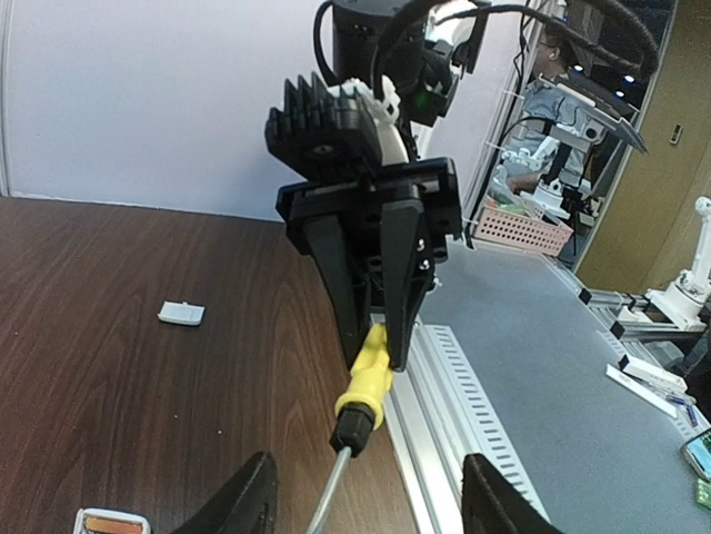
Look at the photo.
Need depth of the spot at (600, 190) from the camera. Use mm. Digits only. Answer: 2780
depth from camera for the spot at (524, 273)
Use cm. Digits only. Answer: 73.3
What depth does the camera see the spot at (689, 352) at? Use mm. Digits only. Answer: 871
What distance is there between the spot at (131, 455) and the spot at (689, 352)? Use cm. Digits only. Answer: 138.2
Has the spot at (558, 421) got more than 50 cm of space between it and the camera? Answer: no
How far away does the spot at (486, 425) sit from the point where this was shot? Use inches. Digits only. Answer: 14.2
